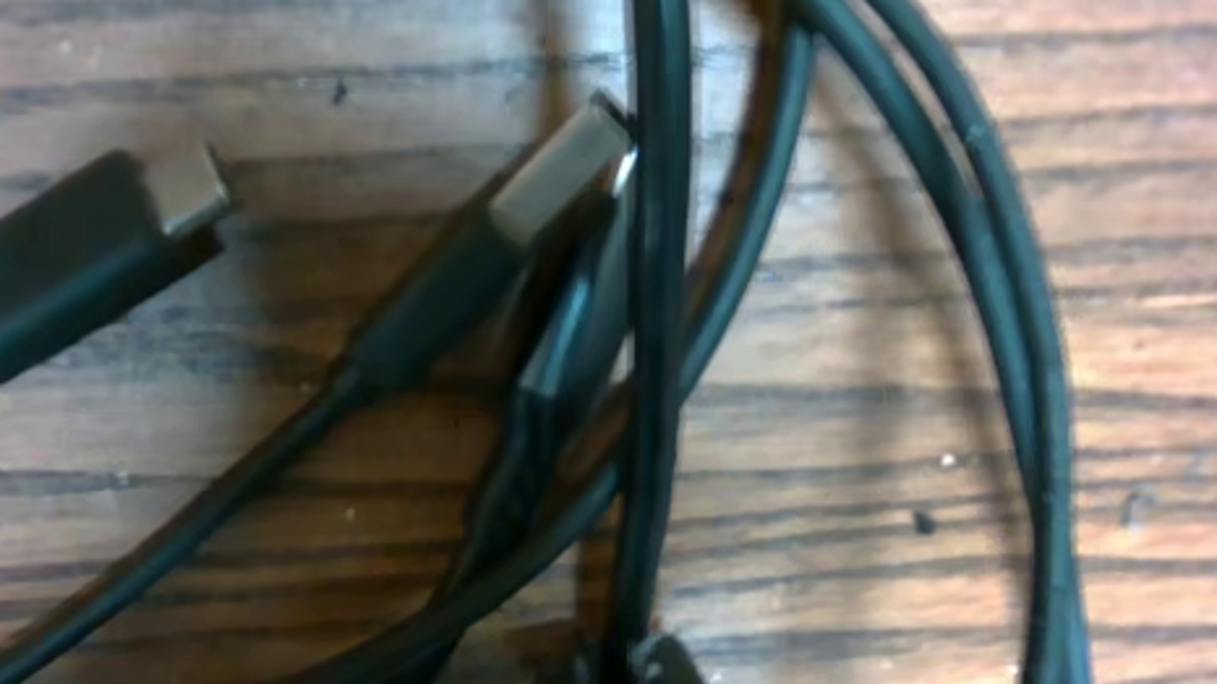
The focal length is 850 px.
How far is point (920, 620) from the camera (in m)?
0.106
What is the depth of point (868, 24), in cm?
9.2
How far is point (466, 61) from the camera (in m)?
0.083
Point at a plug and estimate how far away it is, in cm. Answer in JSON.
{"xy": [110, 236], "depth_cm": 7.2}
